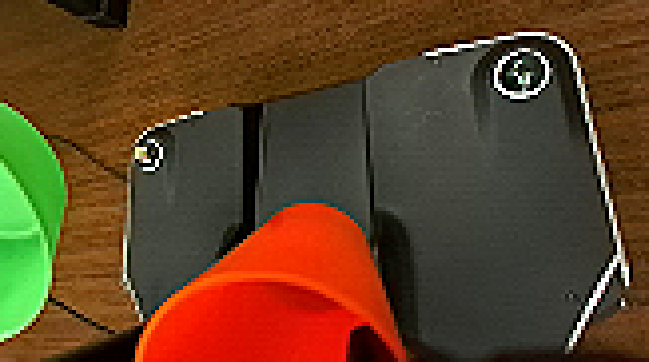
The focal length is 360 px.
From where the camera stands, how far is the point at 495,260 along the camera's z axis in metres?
0.370

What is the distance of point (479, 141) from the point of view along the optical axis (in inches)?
15.57

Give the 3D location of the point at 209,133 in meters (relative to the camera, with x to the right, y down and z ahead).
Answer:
(-0.181, -0.075, 0.567)

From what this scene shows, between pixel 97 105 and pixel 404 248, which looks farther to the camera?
pixel 97 105

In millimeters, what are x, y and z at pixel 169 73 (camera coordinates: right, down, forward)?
(-392, -272, 911)

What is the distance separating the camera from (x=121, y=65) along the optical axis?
38.42 inches

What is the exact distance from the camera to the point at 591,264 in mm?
335

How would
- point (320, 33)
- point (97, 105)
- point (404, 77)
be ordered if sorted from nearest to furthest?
point (404, 77), point (320, 33), point (97, 105)

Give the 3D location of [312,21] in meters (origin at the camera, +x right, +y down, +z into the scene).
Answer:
(-0.026, -0.346, 0.781)

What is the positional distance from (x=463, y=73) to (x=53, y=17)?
4.033 ft

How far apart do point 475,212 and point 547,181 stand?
2.98 inches

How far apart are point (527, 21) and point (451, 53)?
292mm

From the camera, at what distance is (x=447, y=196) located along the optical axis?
39.8cm

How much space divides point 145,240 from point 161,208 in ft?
0.195

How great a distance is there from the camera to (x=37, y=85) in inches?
43.93

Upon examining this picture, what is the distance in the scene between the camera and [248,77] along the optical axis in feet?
2.699

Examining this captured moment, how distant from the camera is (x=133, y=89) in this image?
0.956m

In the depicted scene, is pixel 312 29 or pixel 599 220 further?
pixel 312 29

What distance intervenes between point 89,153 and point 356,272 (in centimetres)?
108.1

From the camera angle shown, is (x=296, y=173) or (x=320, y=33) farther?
(x=320, y=33)

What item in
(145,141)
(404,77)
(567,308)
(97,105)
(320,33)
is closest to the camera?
(567,308)

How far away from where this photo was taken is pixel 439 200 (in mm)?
400

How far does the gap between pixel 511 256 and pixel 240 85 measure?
672 millimetres
